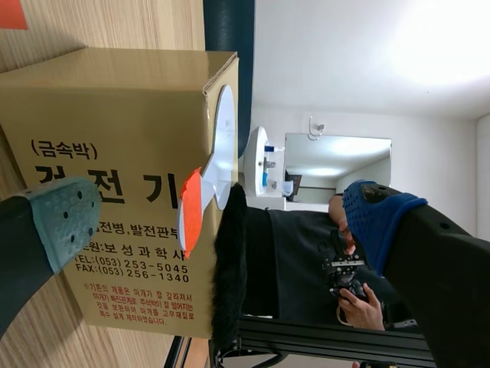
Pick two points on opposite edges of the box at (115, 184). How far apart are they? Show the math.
Real span ~ 19.1 cm
Edges: (111, 327), (120, 49)
Apparent span = sqrt((120 - 111)**2 + (327 - 49)**2) = 278 px
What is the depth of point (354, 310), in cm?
82.2
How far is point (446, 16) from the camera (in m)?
1.400
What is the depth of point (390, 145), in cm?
254.6
